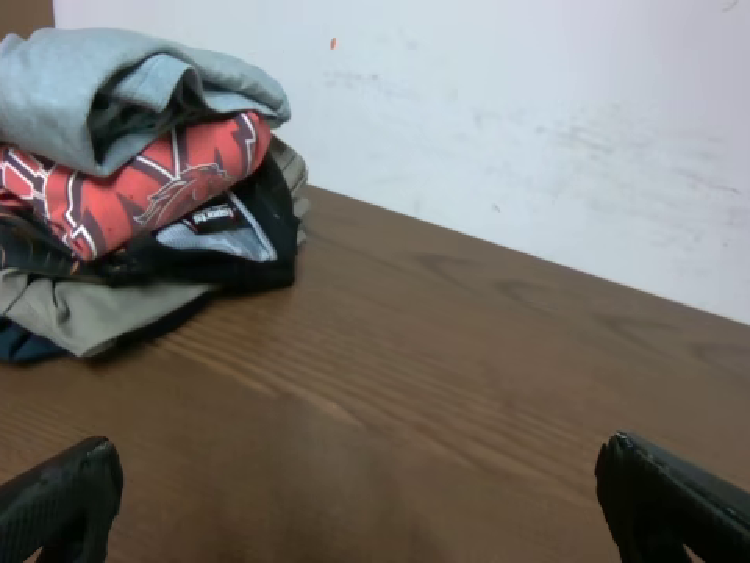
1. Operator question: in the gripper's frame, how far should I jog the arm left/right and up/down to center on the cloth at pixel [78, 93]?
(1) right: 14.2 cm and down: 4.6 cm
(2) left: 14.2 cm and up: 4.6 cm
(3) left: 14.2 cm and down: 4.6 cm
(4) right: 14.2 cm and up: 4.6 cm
2
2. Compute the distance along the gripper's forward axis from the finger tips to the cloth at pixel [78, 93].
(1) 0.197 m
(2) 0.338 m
1
